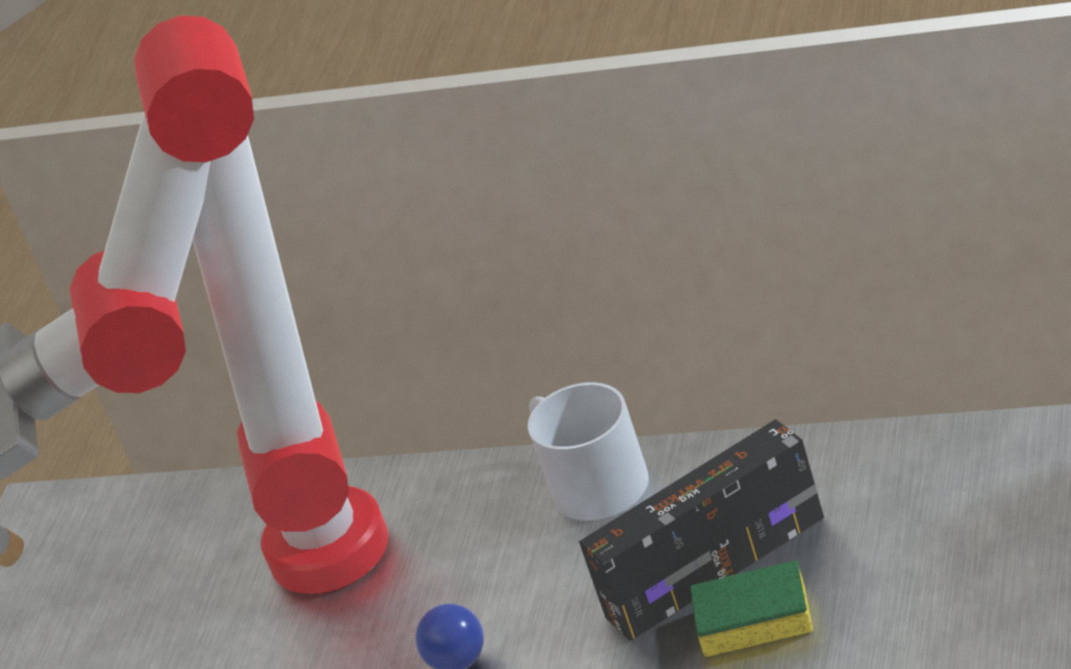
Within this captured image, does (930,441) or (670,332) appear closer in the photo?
(930,441)

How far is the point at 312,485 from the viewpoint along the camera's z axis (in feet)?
8.175

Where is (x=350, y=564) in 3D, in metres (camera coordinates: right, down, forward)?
(-0.160, 0.199, 2.538)

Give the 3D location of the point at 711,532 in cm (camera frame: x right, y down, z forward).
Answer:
(14.3, 16.1, 239.6)

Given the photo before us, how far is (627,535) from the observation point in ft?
7.767

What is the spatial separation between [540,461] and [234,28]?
113.47 inches

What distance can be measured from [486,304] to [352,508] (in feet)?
1.111

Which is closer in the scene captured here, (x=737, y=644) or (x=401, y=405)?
(x=737, y=644)

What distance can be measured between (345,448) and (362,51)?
217.8 centimetres

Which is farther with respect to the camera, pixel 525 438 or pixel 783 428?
pixel 525 438

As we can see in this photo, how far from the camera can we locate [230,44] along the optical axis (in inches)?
91.43

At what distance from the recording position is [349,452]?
3005 millimetres

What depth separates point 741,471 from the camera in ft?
7.847

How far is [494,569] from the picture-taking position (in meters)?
2.516

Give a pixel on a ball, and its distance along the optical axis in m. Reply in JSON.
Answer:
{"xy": [449, 637], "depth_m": 2.392}

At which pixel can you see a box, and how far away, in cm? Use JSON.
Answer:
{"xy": [702, 528], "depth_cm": 238.9}

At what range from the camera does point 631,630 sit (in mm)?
2396

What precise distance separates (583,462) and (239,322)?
31.8cm

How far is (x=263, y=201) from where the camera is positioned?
2375mm
